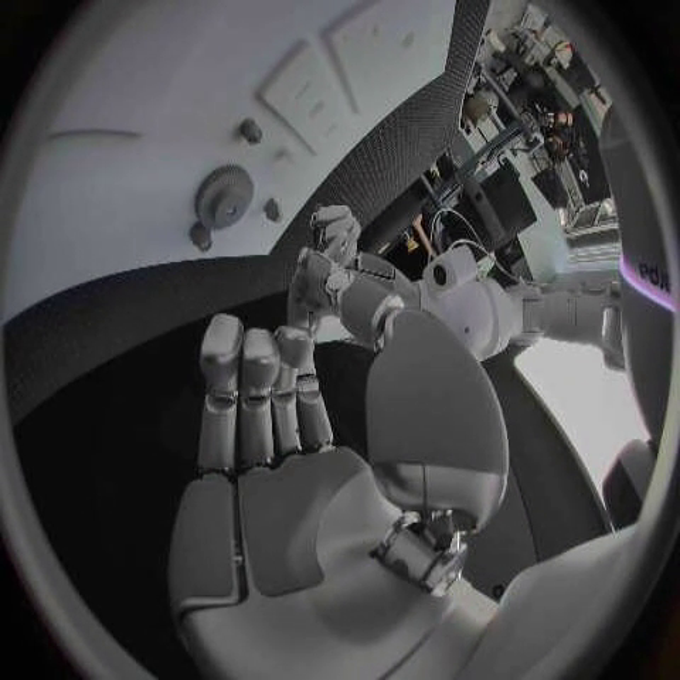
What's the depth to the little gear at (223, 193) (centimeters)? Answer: Roughly 13.4 cm
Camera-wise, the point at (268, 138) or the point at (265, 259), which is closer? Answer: The point at (268, 138)
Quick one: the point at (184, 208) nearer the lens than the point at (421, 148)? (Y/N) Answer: Y
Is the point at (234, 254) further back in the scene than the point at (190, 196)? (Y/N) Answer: Y
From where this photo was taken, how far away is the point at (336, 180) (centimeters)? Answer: Roughly 27.4 cm
